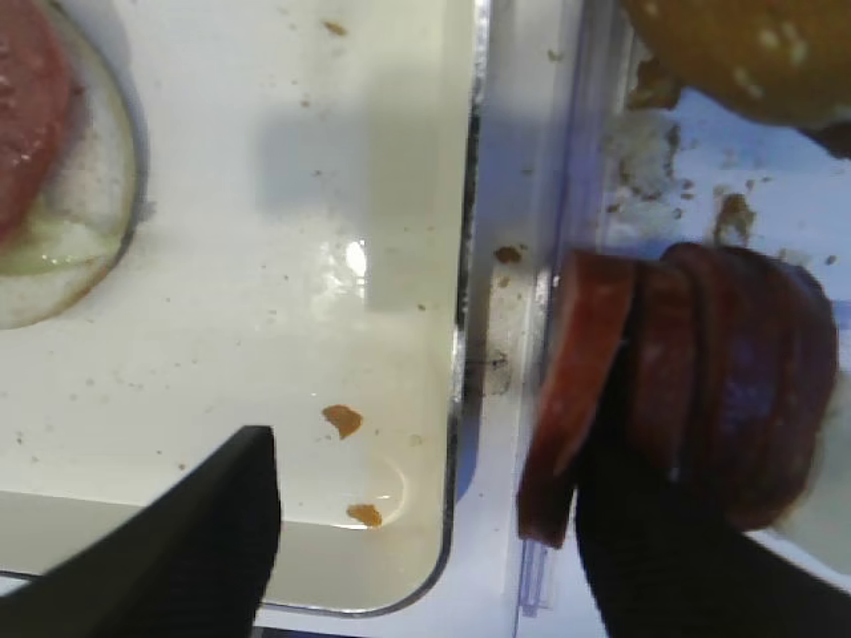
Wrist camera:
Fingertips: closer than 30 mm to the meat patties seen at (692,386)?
No
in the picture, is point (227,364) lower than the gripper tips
No
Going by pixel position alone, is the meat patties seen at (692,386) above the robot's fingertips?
Yes
